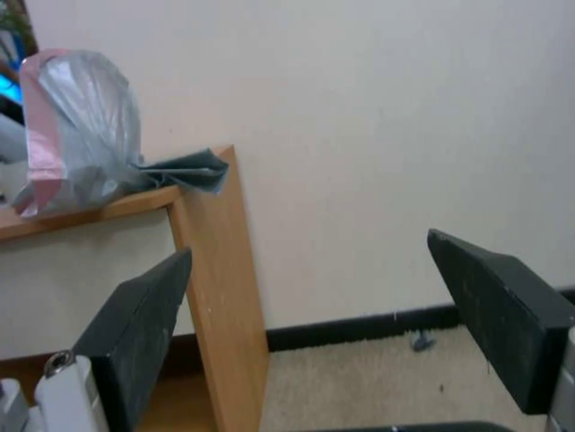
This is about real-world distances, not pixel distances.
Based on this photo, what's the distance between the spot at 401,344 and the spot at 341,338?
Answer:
16.0 cm
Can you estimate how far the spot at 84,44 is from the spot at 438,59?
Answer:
83.3 cm
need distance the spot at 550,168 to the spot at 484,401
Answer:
46.4 cm
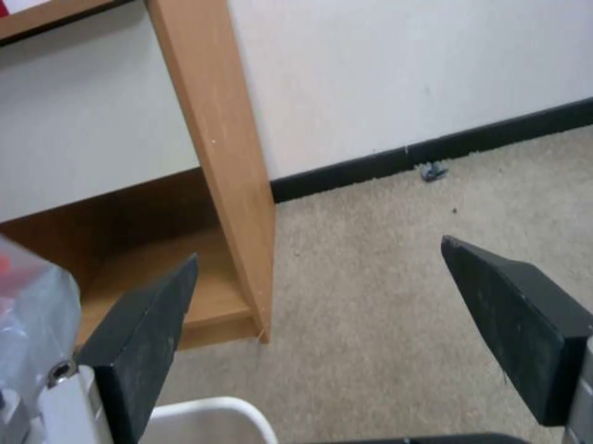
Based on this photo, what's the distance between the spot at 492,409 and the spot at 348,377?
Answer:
20.0 cm
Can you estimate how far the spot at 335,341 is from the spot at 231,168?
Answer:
28.2 cm
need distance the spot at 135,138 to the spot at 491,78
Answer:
79.7 cm
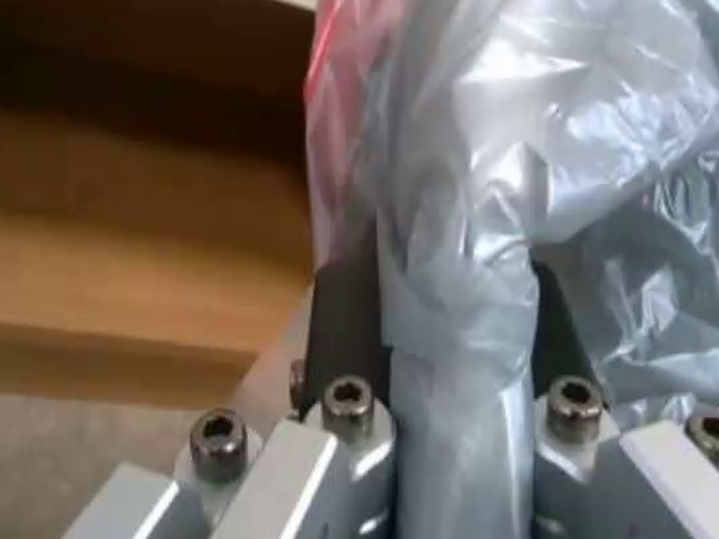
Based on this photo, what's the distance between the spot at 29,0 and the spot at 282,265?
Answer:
32.1 cm
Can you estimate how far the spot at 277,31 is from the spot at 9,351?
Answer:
36.8 cm
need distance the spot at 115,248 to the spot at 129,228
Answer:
2.2 cm
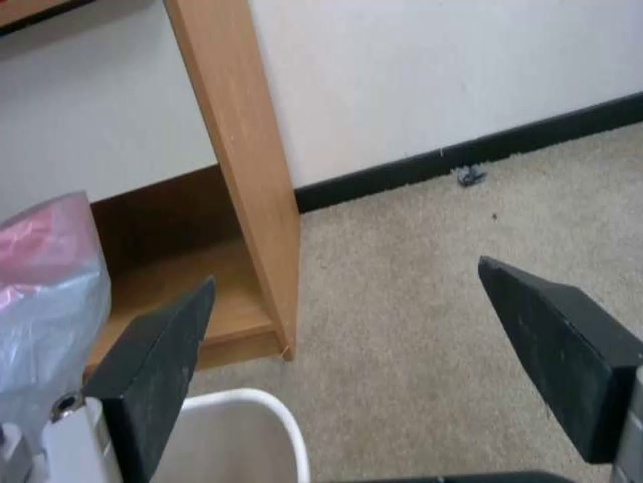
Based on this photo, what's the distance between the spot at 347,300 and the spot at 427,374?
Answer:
17.6 cm
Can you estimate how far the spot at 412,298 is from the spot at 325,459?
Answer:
25.2 cm
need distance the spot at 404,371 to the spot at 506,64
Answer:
58.1 cm
